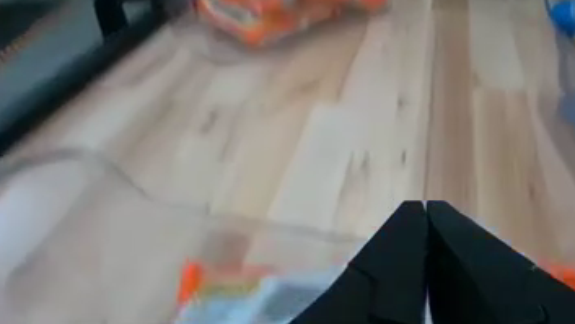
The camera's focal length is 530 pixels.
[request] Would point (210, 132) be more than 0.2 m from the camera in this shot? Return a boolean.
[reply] True
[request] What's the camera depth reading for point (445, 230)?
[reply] About 0.087 m.
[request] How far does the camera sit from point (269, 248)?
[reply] About 0.345 m.
